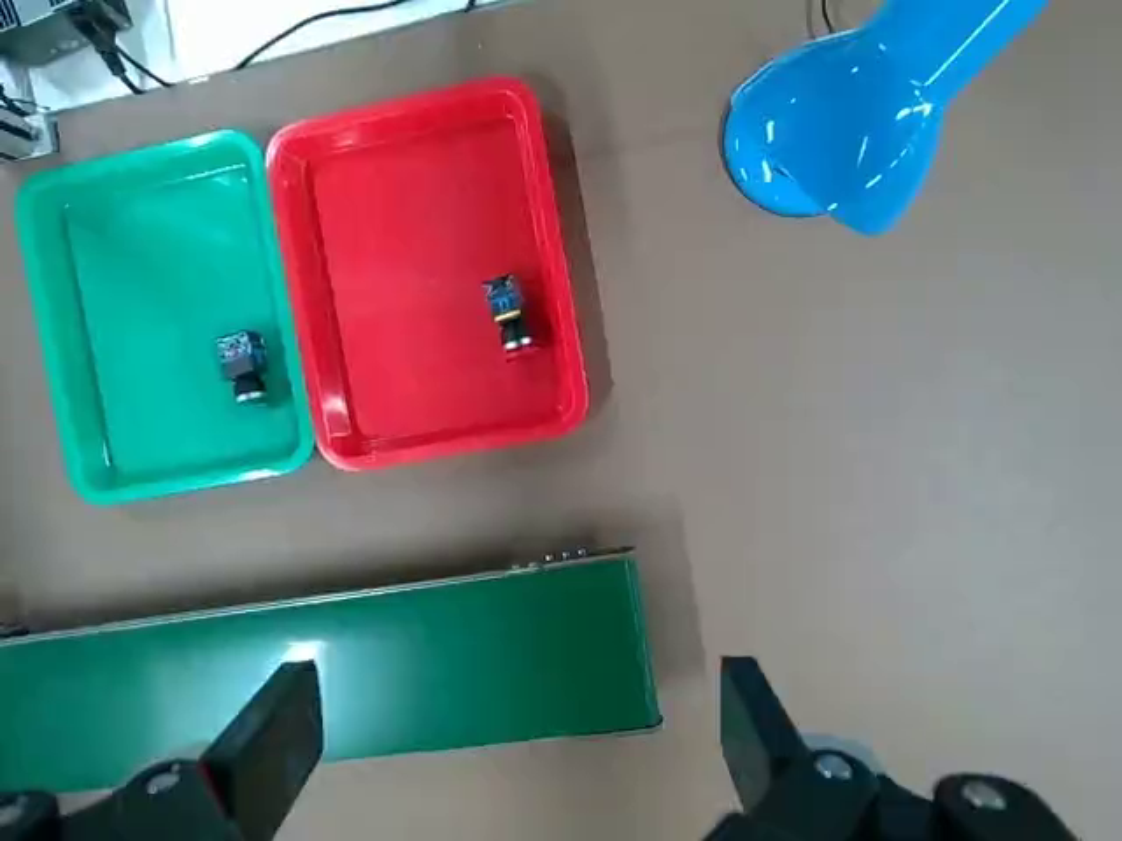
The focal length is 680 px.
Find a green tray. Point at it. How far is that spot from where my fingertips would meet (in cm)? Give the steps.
Where the fingertips would meet: pixel (526, 661), depth ≈ 15.6 cm
Green tray: pixel (149, 244), depth ≈ 68.2 cm
Ahead = object depth - fingertip depth = 68.2 - 15.6 = 52.6 cm
Right of the fingertips ≈ -41.0 cm
Down from the fingertips ≈ -23.6 cm
Straight-line distance = sqrt(ahead^2 + right^2 + down^2) = sqrt(52.6^2 + (-41.0)^2 + (-23.6)^2) = 70.7 cm
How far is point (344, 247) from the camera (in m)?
0.66
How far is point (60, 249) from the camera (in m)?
0.68
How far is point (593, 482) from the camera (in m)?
0.66
